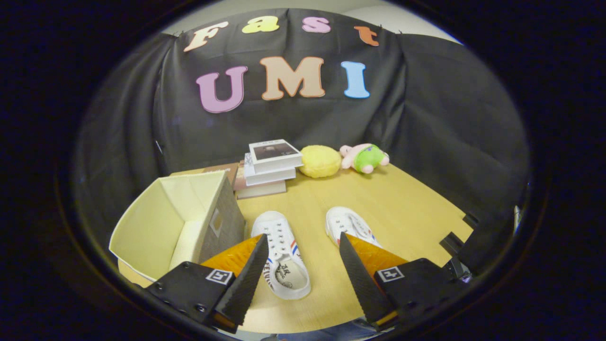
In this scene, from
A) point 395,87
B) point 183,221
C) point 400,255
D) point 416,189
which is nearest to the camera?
point 400,255

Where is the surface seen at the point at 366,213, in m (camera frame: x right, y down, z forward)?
(0.169, 0.117, 0.397)

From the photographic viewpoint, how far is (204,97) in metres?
0.641

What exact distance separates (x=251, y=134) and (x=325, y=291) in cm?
87.8

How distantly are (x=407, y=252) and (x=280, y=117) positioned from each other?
34.76 inches

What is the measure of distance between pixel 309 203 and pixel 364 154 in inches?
11.74

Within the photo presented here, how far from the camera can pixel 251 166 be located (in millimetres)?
510

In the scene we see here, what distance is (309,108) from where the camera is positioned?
80.8 cm

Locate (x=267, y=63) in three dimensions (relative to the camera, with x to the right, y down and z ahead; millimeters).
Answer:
(-215, -726, 620)

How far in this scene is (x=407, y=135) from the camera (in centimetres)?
91.3

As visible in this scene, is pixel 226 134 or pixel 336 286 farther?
pixel 226 134

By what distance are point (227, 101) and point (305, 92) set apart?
1.459 feet

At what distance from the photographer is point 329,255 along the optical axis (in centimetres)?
28.0

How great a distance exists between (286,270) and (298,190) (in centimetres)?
30.9

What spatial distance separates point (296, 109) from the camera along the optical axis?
800mm

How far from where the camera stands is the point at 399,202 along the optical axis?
16.97 inches

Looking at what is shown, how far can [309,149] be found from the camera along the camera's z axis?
1.859 feet

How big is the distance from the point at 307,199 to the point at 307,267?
0.762 ft

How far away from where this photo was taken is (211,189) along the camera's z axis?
0.289 m

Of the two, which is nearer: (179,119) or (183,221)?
(183,221)

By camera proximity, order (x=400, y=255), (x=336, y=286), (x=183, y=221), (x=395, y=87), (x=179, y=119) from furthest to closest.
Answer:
(x=395, y=87) → (x=179, y=119) → (x=183, y=221) → (x=400, y=255) → (x=336, y=286)

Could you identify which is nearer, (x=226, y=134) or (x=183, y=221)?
(x=183, y=221)

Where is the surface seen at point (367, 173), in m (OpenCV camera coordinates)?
(0.227, -0.014, 0.538)
